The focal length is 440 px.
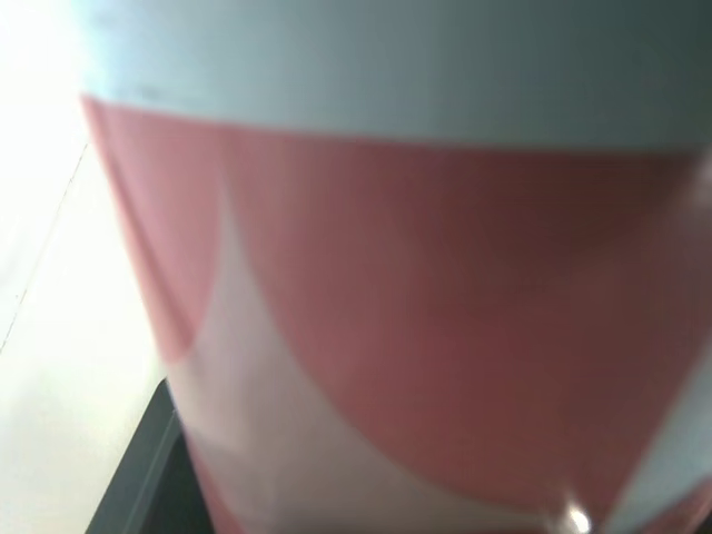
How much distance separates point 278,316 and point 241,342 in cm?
1.4

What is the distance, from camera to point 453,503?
96mm

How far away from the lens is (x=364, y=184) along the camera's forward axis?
0.145 meters

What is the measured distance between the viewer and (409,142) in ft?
0.478

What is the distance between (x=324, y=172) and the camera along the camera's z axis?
0.496 feet

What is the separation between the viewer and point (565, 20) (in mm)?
139

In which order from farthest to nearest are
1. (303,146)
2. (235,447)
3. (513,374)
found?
(303,146)
(513,374)
(235,447)

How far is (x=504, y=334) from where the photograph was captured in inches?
5.28

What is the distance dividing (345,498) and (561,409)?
0.073 m

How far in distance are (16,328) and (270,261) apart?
4.23 inches

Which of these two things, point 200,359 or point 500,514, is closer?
point 500,514

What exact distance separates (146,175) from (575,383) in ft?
0.575

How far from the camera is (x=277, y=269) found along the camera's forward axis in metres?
0.152

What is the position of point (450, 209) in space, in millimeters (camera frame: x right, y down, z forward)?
(30, -19, 142)

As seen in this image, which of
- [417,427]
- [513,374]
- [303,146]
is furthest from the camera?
[303,146]

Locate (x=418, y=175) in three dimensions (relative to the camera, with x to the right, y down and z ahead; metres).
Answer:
(0.020, -0.030, 0.144)

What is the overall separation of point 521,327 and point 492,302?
0.47 inches

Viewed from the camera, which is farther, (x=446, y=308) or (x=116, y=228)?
(x=116, y=228)

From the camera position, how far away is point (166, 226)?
0.170 m

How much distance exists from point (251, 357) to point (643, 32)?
0.517ft

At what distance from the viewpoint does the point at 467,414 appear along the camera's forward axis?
0.339ft

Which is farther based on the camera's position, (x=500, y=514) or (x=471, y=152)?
(x=471, y=152)

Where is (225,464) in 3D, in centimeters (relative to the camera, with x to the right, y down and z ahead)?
(-3.0, 4.5, 9.8)
